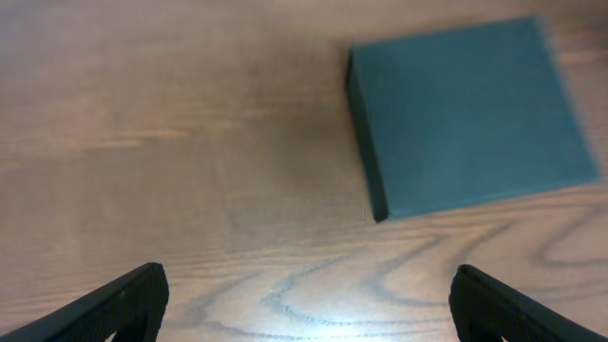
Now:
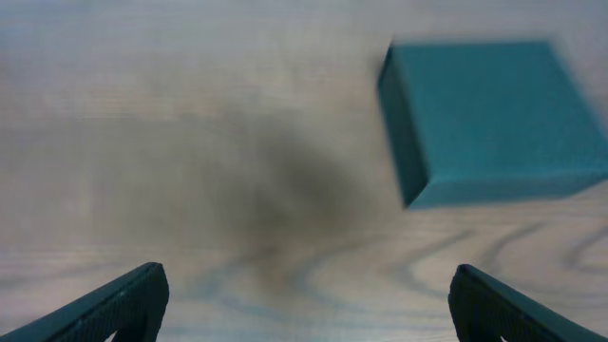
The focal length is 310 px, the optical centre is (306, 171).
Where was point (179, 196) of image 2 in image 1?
[156, 228]
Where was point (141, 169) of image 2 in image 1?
[115, 204]
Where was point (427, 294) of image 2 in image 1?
[397, 302]
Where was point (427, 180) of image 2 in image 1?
[387, 211]
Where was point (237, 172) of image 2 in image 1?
[209, 197]
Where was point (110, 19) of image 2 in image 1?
[51, 29]
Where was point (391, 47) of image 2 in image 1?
[351, 49]
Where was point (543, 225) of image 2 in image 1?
[516, 222]
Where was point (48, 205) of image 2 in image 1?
[37, 250]
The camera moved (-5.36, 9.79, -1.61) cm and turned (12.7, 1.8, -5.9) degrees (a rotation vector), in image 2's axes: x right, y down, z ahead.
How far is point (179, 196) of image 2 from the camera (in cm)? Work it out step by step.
Same point in image 1: (156, 228)
Lens distortion: small
Corrected for the turn = (156, 228) rotated by (-12.7, -1.8, 5.9) degrees = (124, 287)
Shift in y = 287 - 196 = 91 px
Pixels from centre = 287 - 171 = 116 px
Depth = (focal length * move down - pixels from centre * move ahead) / shift = (310 * 9.79 - 116 * (-1.61)) / 91 = (3034.9 - (-186.76)) / 91 = 3221.66 / 91 = 35.4 cm
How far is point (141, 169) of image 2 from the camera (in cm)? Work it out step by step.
Same point in image 1: (115, 204)
Lens distortion: small
Corrected for the turn = (115, 204) rotated by (-12.7, -1.8, 5.9) degrees = (86, 256)
Shift in y = 256 - 169 = 87 px
Pixels from centre = 256 - 171 = 85 px
Depth = (focal length * move down - pixels from centre * move ahead) / shift = (310 * 9.79 - 85 * (-1.61)) / 87 = (3034.9 - (-136.85)) / 87 = 3171.75 / 87 = 36.5 cm
